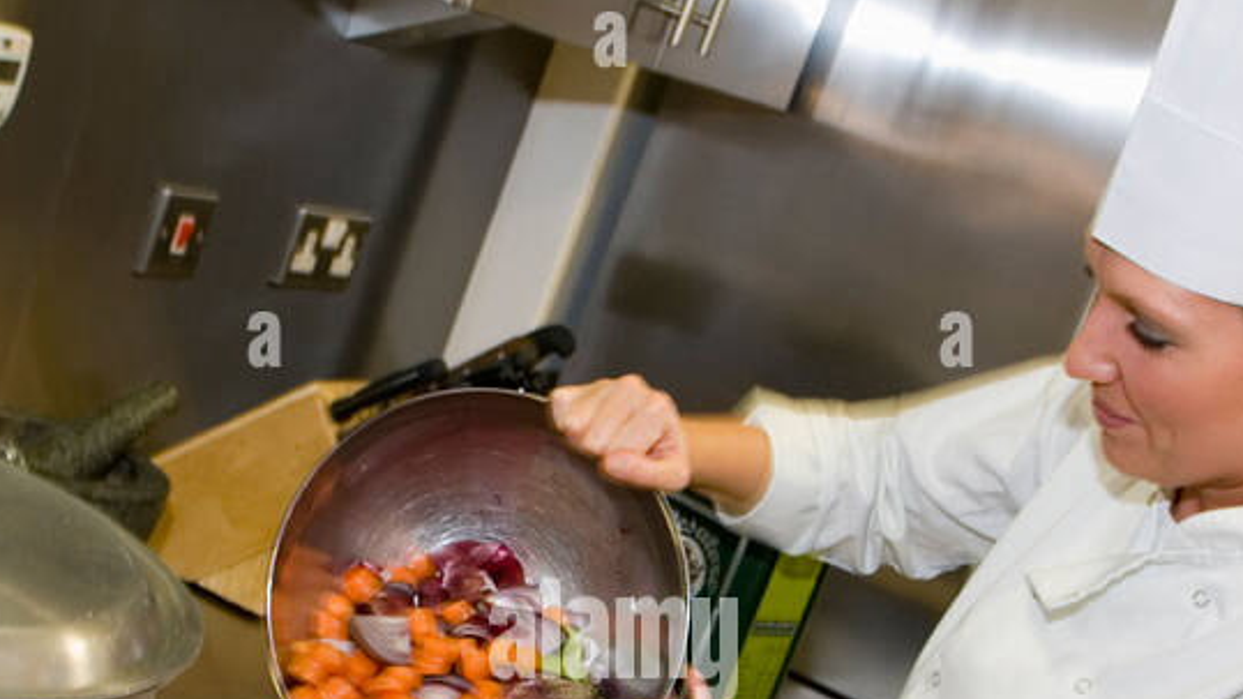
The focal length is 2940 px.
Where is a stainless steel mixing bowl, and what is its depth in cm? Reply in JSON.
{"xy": [485, 501], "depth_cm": 182.0}
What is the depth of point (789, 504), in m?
1.904
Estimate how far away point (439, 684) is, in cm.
169.2
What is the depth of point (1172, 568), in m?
1.626
